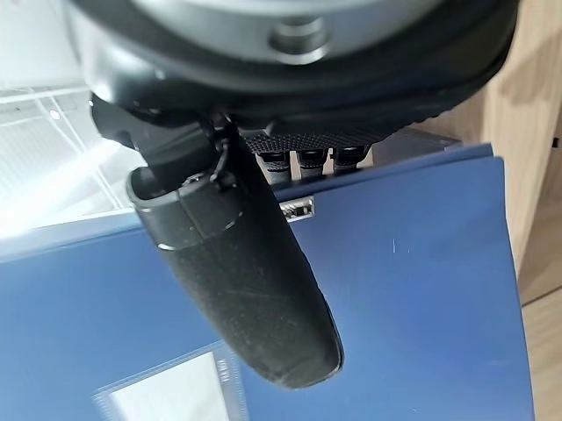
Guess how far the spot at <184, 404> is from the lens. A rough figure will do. About 14 centimetres.
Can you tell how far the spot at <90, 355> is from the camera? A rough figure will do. About 11 centimetres.
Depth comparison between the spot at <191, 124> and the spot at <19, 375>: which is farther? The spot at <19, 375>.
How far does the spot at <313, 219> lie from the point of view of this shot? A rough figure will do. About 12 centimetres.
